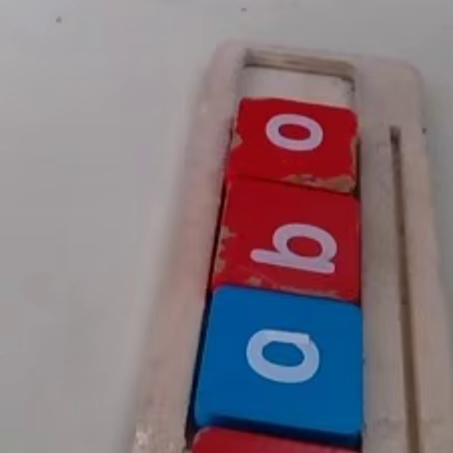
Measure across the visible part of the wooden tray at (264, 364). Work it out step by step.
Physical size ≈ 6.2 cm
Edge pixels: (146, 347), (452, 391)
Size in the image = √((452 - 146)² + (391 - 347)²) = 309 px
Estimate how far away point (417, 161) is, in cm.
20.6
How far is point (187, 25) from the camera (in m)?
0.254
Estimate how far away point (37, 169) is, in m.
0.206
